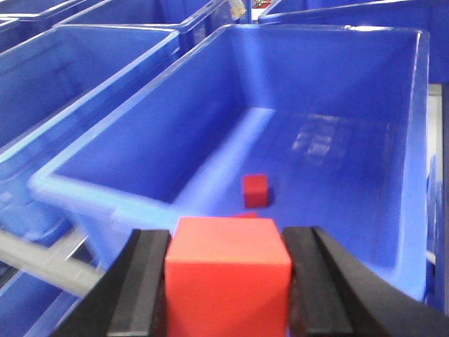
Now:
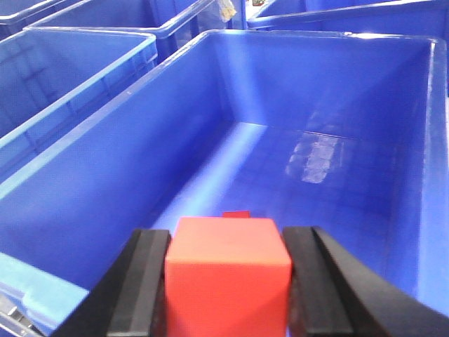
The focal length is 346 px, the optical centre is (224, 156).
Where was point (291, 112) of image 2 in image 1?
[297, 97]
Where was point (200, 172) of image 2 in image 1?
[218, 149]
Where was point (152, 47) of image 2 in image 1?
[175, 41]
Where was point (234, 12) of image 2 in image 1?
[244, 10]
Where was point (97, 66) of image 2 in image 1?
[122, 58]
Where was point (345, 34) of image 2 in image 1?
[345, 27]
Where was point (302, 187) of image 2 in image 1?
[308, 159]
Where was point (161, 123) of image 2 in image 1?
[186, 105]
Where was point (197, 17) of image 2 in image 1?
[210, 16]
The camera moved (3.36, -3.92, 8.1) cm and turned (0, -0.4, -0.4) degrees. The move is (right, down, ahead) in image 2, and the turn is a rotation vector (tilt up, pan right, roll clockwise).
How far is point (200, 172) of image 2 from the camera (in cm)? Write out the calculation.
In image 1: (218, 149)
Lens distortion: small
Corrected for the turn = (218, 149) rotated by (0, 0.4, 0.4) degrees = (220, 149)
Disparity in y = 149 − 172 = -23 px
Pixels from centre = 149 − 156 = -7 px
Depth = (focal length × move down − pixels from centre × move ahead) / disparity = (346 × (-3.92) − (-7) × 8.1) / (-23) = (-1356.32 − (-56.7)) / (-23) = -1299.62 / (-23) = 56.5 cm
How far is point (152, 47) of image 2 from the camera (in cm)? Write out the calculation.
In image 1: (175, 41)
Lens distortion: small
Corrected for the turn = (175, 41) rotated by (0, 0.4, 0.4) degrees = (178, 41)
Disparity in x = 178 − 152 = 26 px
Pixels from centre = 178 − 224 = -46 px
Depth = (focal length × move right − pixels from centre × move ahead) / disparity = (346 × 3.36 − (-46) × 8.1) / 26 = (1162.56 − (-372.6)) / 26 = 1535.16 / 26 = 59.0 cm
